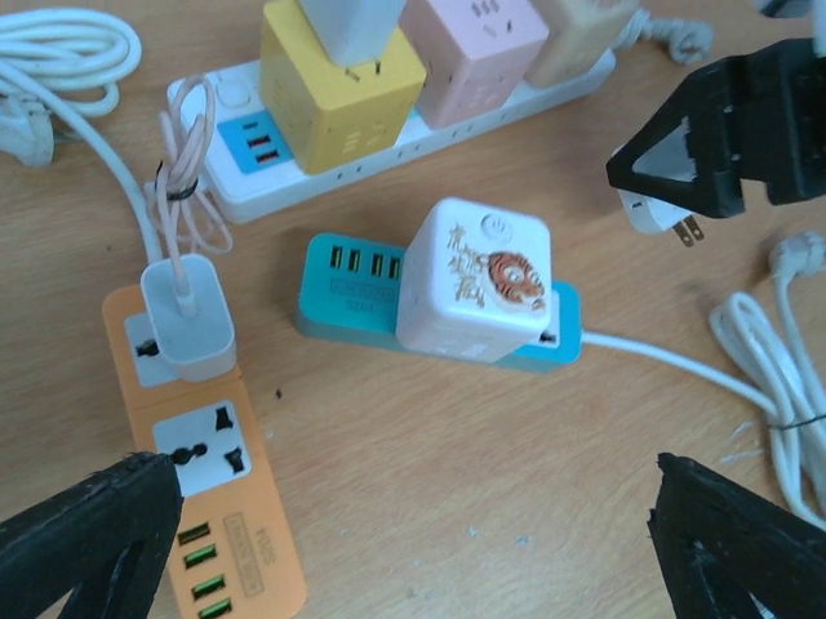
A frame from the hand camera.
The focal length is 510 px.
What translation of the gripper, in its own frame, lands the fingertips on the pink cube near (478, 48)? Tell me briefly.
1.2 in to the right, 3.1 in up and 8.4 in forward, relative to the hand.
I'd like the distance from the camera to the yellow cube near (337, 115). Tell me briefly.
Roughly 8.9 in from the viewpoint.
Operator question: how far should I jog the arm left/right and up/down to center on the yellow cube near (337, 115)? Tell me briefly.
Slide 1.4 in to the left and 2.0 in up.
What's the along-axis gap between the gripper tips and the block near (474, 290)? Tell me briefly.
The block near (474, 290): 4.7 in.
